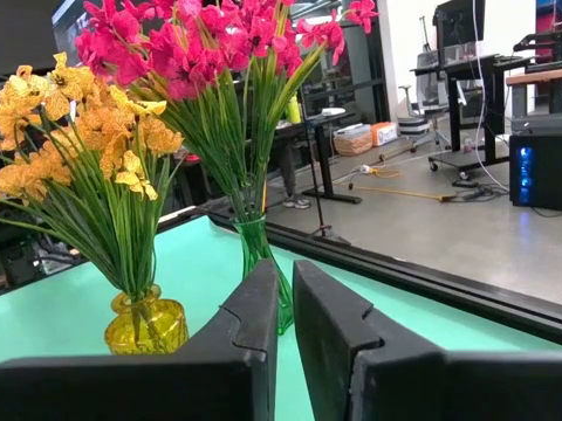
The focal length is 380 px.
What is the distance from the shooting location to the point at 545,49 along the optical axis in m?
2.661

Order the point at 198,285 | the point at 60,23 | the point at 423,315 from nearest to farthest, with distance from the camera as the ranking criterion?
1. the point at 423,315
2. the point at 198,285
3. the point at 60,23

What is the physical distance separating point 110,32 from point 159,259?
458 millimetres

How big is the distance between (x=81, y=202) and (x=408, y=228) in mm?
2578

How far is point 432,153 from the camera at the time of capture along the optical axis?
12.975 feet

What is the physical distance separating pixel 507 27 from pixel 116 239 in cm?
361.4

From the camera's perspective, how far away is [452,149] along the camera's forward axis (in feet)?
11.759

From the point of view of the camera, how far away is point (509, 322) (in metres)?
0.354

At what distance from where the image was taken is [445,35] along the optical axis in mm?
2982

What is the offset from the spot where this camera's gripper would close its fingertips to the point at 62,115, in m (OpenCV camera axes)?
(-0.157, -0.086, 0.148)

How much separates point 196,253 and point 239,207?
0.307m

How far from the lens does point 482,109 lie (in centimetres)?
306.4

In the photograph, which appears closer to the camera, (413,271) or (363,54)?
(413,271)

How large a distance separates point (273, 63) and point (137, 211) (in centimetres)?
15.8

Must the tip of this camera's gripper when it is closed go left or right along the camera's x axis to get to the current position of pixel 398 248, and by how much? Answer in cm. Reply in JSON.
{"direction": "right", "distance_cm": 71.6}

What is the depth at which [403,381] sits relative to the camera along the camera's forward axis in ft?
0.151

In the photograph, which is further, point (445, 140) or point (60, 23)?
point (445, 140)

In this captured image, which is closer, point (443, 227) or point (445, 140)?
point (443, 227)

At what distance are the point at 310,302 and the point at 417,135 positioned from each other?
4796 mm

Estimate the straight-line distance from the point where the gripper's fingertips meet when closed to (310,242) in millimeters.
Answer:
476

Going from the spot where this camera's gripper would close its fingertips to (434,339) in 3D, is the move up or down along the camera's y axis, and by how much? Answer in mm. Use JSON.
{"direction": "down", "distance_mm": 99}

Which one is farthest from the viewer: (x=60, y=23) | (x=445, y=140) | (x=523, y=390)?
(x=445, y=140)

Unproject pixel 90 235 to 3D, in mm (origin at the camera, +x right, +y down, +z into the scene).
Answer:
(-152, 20, 293)

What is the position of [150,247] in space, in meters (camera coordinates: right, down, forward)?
(-0.110, 0.031, 0.314)

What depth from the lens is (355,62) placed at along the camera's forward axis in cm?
453.9

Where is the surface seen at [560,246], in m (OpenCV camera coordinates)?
(1.473, 0.190, 2.104)

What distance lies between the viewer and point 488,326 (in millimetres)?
360
